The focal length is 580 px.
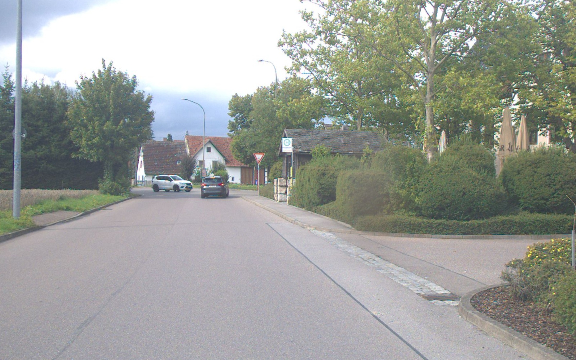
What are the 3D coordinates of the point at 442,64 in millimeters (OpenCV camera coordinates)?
(6919, -4942, 25948)

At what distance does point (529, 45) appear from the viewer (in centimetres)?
2294

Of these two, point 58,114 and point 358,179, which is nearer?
point 358,179

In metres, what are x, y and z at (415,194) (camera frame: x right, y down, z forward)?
(3.42, 0.37, 15.56)

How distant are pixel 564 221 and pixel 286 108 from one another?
25.3 metres

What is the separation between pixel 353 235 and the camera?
50.5 ft

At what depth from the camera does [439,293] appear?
8000 millimetres

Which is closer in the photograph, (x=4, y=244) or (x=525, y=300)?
(x=525, y=300)

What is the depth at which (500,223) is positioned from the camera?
48.9 feet

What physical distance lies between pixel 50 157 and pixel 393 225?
36.7 meters

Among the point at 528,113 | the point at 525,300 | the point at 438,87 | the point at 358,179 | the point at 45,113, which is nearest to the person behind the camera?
the point at 525,300

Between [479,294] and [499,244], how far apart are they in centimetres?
660

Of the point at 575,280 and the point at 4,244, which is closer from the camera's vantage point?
the point at 575,280

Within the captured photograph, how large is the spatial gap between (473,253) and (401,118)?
27.7m

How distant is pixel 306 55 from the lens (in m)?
35.8

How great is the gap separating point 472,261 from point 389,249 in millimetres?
2299

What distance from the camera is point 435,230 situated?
15152 mm

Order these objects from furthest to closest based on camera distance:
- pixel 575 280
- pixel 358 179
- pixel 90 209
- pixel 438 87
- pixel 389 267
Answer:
pixel 90 209
pixel 438 87
pixel 358 179
pixel 389 267
pixel 575 280

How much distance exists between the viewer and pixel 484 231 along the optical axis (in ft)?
48.9

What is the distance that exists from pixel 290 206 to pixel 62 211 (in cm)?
1003

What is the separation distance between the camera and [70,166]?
1812 inches

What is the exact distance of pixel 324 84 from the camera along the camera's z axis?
37.0 metres

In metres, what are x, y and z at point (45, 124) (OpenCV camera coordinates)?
(-18.76, -4.11, 45.69)
